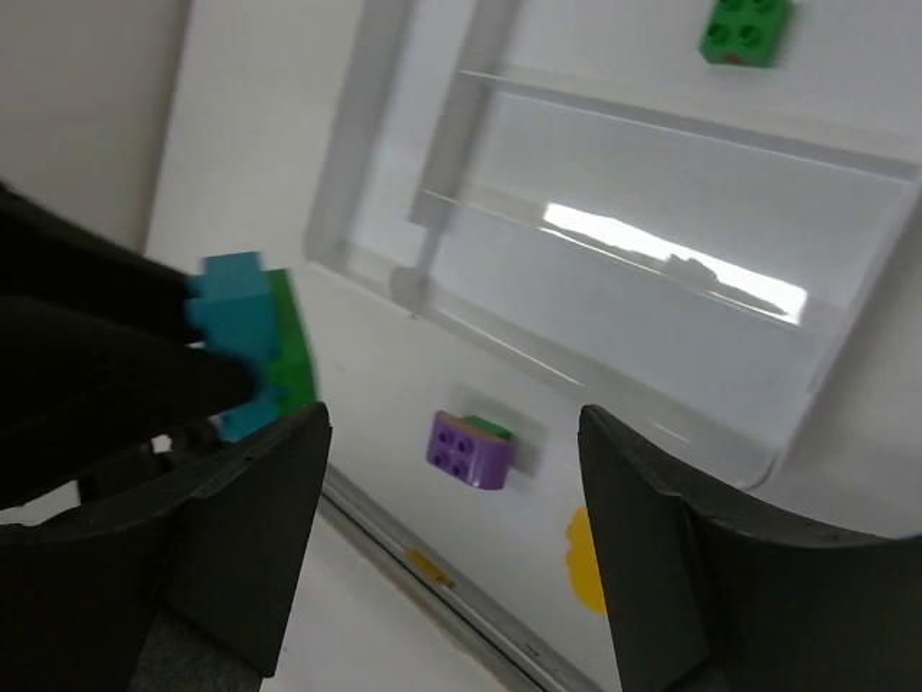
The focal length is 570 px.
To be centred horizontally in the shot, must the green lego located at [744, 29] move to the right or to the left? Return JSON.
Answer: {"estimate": "left"}
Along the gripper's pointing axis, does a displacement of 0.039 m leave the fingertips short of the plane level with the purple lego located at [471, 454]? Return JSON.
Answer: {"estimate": true}
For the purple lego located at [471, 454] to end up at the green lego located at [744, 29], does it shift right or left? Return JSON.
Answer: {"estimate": "right"}
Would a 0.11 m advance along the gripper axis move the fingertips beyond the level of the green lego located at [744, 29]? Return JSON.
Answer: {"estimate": false}
